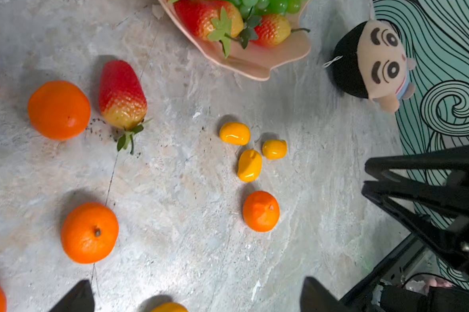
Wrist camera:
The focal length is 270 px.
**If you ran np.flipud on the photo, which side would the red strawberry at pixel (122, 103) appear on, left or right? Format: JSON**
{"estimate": "left"}

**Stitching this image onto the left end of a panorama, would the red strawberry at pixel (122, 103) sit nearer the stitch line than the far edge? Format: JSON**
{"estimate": "no"}

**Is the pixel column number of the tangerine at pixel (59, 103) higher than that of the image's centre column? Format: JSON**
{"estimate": "no"}

